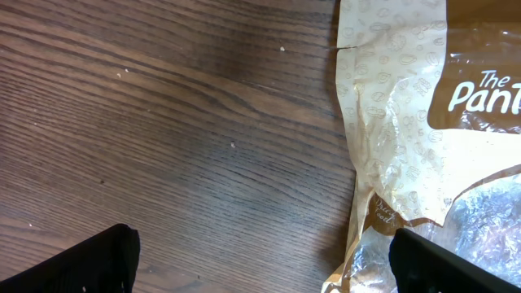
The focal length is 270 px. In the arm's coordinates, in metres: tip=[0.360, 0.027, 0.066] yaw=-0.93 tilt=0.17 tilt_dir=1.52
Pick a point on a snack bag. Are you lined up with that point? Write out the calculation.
Snack bag: at (429, 56)
Going straight down, the gripper lands at: (275, 161)
Error right in the picture ≈ 0.066 m
Error up in the picture ≈ 0.063 m
Picture right, in the arm's axes = (cos(yaw), sin(yaw)) = (cos(-0.93), sin(-0.93)) = (0.598, -0.802)
Picture up, in the arm's axes = (-sin(yaw), cos(yaw)) = (0.802, 0.598)
Move = error right × picture right + error up × picture up = 0.066 × (0.598, -0.802) + 0.063 × (0.802, 0.598) = (0.090, -0.015) m
New position = tip + move = (0.360, 0.027) + (0.090, -0.015) = (0.450, 0.012) m
Distance to move = √(0.090² + (-0.015)²) = 0.091 m
Lined up (within 0.02 m)? 0.091 ≥ 0.02, so no
